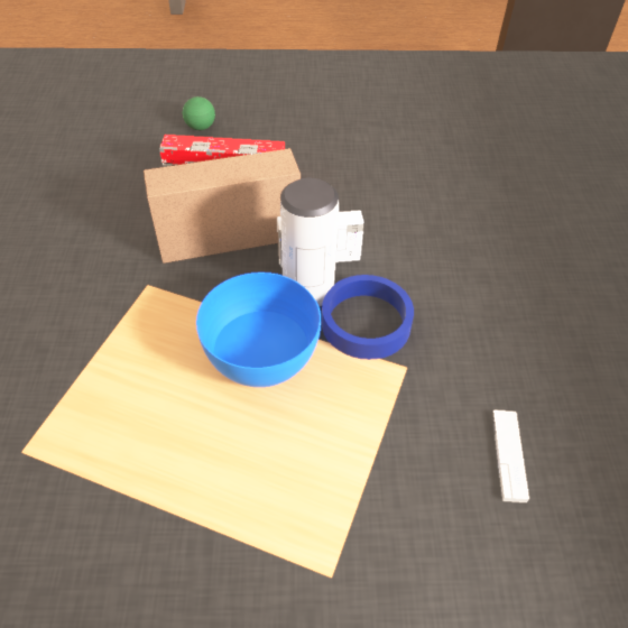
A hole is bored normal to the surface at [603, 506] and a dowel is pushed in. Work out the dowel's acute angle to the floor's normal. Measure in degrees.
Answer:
0
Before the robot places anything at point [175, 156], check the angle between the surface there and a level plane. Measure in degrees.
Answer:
90
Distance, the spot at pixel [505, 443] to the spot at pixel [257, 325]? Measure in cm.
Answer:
26.0
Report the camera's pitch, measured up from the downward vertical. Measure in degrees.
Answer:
40
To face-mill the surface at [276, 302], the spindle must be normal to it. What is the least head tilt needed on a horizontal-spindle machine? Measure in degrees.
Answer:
21
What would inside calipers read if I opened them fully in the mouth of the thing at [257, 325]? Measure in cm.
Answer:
11.2
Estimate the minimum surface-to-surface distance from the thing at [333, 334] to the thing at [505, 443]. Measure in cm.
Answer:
10.8
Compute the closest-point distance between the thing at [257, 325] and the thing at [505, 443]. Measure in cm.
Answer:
17.2
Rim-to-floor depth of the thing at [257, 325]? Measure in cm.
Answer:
4.5
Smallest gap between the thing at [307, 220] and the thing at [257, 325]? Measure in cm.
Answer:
0.6
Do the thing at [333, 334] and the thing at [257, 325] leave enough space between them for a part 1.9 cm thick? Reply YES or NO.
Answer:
NO
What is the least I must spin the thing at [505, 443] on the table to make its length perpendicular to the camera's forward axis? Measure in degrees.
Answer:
86
